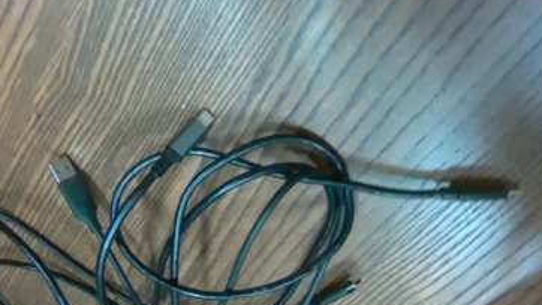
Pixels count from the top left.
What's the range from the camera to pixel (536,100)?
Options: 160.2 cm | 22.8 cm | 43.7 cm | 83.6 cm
22.8 cm

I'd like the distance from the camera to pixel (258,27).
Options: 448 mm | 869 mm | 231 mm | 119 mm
231 mm

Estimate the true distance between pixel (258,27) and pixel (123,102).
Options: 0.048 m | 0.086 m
0.086 m

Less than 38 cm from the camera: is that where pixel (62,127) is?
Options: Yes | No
Yes

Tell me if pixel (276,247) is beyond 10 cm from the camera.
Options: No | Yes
Yes

